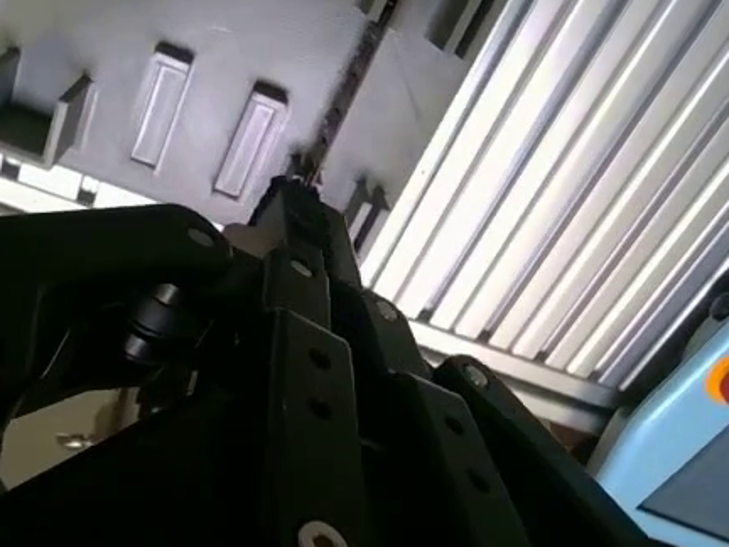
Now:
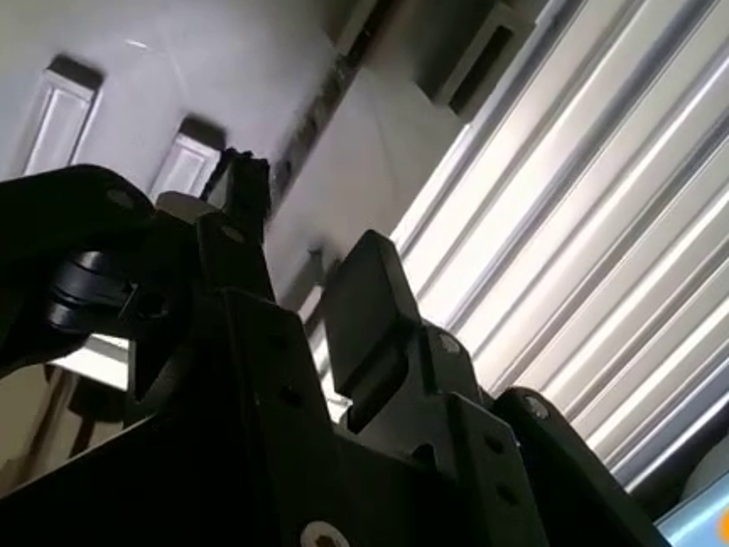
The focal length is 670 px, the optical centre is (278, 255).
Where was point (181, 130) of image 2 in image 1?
[254, 90]
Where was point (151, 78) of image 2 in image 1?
[230, 53]
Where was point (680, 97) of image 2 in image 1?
[639, 33]
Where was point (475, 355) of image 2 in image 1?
[495, 260]
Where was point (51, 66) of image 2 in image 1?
[157, 49]
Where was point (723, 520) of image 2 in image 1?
[707, 380]
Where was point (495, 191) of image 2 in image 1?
[499, 121]
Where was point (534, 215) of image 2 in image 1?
[532, 138]
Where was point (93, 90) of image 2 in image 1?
[188, 65]
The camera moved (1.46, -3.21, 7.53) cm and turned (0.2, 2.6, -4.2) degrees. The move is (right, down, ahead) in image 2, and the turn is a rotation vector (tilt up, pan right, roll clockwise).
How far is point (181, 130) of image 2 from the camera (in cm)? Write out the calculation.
Match in image 1: (254, 90)
Lens distortion: small
With the camera's turn undone = (254, 90) rotated by (-0.2, -2.6, 4.2) degrees = (236, 90)
Disparity in x = 236 − 181 = 55 px
Pixels from centre = 236 − 278 = -42 px
Depth = (focal length × move right − pixels from centre × move ahead) ÷ disparity = (670 × 1.46 − (-42) × 7.53) ÷ 55 = (978.2 − (-316.26)) ÷ 55 = 1294.46 ÷ 55 = 23.5 cm
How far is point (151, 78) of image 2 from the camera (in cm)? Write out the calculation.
Match in image 1: (230, 53)
Lens distortion: small
With the camera's turn undone = (230, 53) rotated by (-0.2, -2.6, 4.2) degrees = (214, 51)
Disparity in x = 214 − 151 = 63 px
Pixels from centre = 214 − 278 = -64 px
Depth = (focal length × move right − pixels from centre × move ahead) ÷ disparity = (670 × 1.46 − (-64) × 7.53) ÷ 63 = (978.2 − (-481.92)) ÷ 63 = 1460.12 ÷ 63 = 23.2 cm
